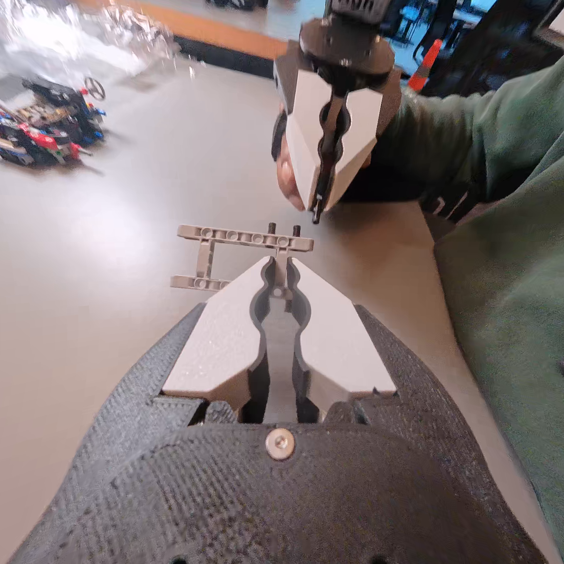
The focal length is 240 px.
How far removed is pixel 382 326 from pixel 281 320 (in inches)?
4.79

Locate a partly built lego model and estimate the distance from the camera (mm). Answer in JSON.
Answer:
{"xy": [45, 128], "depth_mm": 249}

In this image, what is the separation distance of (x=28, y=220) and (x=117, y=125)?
0.192m

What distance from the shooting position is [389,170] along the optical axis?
340 millimetres

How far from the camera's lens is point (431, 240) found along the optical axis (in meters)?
0.296

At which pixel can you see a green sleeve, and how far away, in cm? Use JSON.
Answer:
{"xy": [503, 183], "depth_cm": 31.0}

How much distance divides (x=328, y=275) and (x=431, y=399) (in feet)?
0.586

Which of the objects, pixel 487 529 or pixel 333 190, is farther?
pixel 333 190

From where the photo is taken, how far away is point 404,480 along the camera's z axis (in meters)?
0.045

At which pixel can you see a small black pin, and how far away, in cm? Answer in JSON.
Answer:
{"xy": [315, 215], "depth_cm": 15.1}

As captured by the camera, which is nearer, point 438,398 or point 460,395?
point 438,398

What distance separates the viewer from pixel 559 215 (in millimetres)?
184

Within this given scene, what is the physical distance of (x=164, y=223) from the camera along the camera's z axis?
0.238 metres

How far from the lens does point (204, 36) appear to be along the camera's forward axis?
0.472m

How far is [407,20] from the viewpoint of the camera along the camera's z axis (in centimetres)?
386.1

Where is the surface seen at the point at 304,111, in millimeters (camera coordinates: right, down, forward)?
(15, -114, 158)

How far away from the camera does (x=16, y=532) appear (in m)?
0.113

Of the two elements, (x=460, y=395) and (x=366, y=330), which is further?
(x=460, y=395)

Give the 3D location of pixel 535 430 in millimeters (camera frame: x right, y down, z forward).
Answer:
(169, 99, 158)

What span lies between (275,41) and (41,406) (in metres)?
0.653
